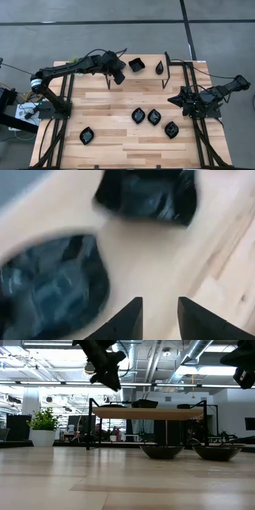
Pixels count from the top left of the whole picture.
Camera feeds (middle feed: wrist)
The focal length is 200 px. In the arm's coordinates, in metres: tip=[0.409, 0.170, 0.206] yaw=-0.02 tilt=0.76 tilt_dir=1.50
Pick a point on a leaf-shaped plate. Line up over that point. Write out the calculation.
Leaf-shaped plate: at (47, 285)
Spot straight below the gripper: (153, 325)
Offset right in the image: about -0.082 m
Offset up in the image: about 0.025 m
Image right, in the arm's axes = (cos(yaw), sin(yaw)) = (cos(-0.02), sin(-0.02)) = (1.000, -0.020)
Image up, in the arm's axes = (-sin(yaw), cos(yaw)) = (0.020, 1.000)
Move = offset right * image right + offset up * image up = -0.082 * (1.000, -0.020) + 0.025 * (0.020, 1.000) = (-0.082, 0.027) m
Goal = tip + move = (0.409, 0.170) + (-0.082, 0.027) = (0.327, 0.197) m
Length of the move = sqrt((-0.082)^2 + 0.027^2) = 0.086 m
Lined up to begin with (within 0.02 m)? 0.086 >= 0.02, so no
